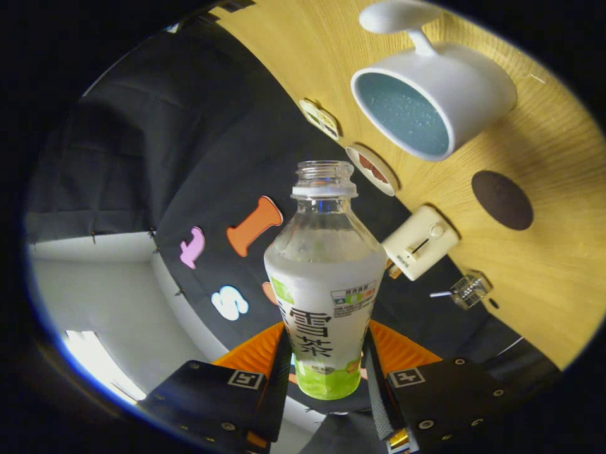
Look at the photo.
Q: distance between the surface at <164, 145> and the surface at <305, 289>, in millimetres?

1286 mm

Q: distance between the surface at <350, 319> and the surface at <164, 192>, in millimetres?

1431 mm

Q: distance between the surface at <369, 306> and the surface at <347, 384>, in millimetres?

88 mm

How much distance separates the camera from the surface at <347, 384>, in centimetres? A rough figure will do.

10 cm

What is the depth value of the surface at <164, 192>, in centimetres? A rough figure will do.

112 cm

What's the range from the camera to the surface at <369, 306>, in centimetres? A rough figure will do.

9 cm

